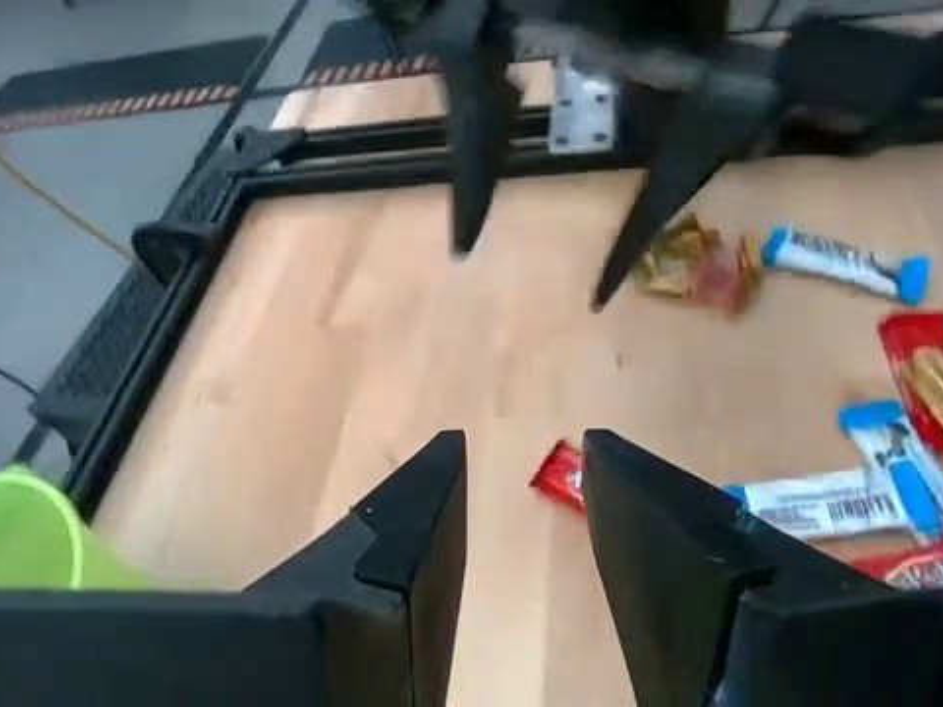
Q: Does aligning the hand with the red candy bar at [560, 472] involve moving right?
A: Yes.
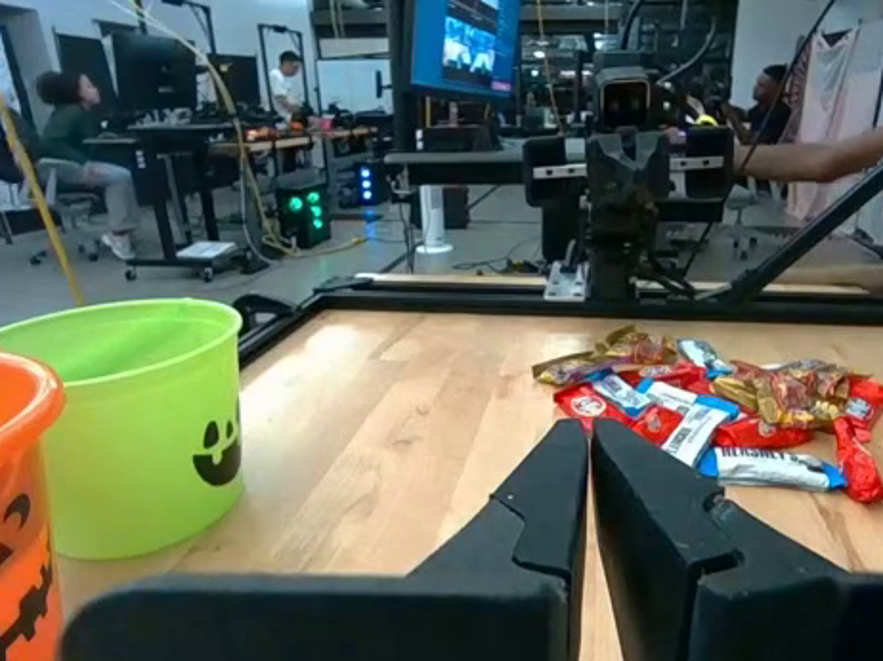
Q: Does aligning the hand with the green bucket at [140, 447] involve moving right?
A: No.
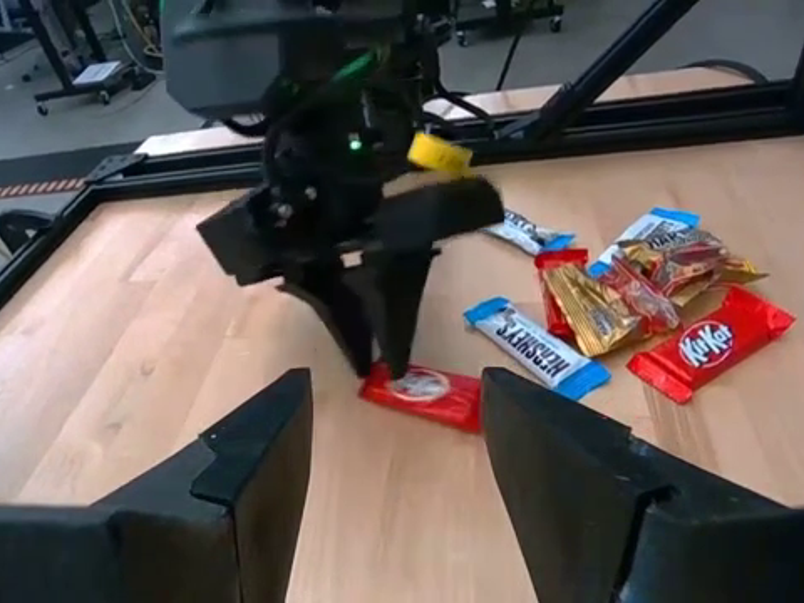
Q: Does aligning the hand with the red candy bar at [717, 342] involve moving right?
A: Yes.
